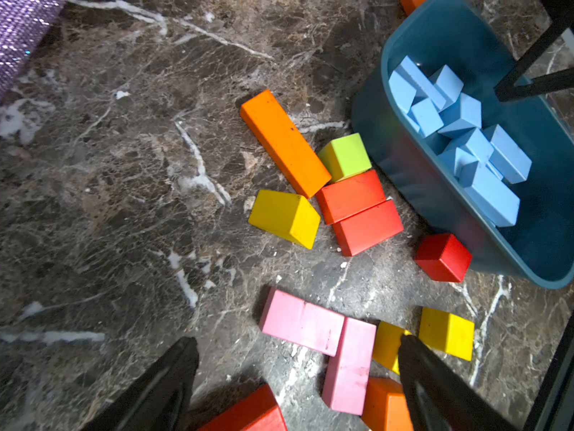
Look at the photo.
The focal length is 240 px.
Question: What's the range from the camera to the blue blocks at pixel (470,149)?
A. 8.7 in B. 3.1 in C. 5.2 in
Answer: A.

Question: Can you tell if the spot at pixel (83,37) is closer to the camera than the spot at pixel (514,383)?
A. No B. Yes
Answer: B.

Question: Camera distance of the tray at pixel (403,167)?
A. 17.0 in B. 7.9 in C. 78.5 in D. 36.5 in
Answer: B.

